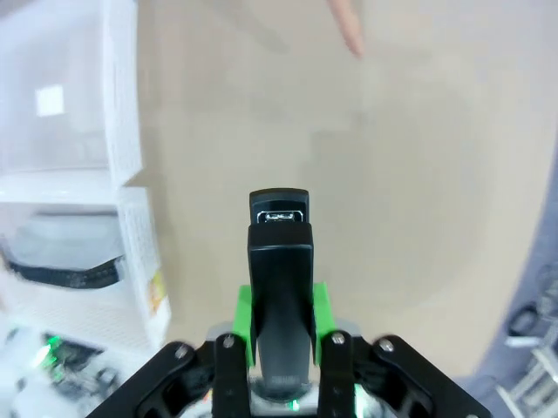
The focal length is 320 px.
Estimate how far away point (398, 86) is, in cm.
27.9
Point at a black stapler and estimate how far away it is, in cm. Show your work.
Position in the image: (281, 256)
Endpoints: (252, 290), (312, 289)
Size in the image = √((312 − 252)² + (290 − 289)²) = 60 px
Actual size ≈ 2.4 cm
Distance from the camera = focal length × actual size ÷ size in the image = 320 × 2.4 ÷ 60 = 12.8 cm
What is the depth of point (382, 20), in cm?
25.5
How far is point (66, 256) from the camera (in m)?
0.34
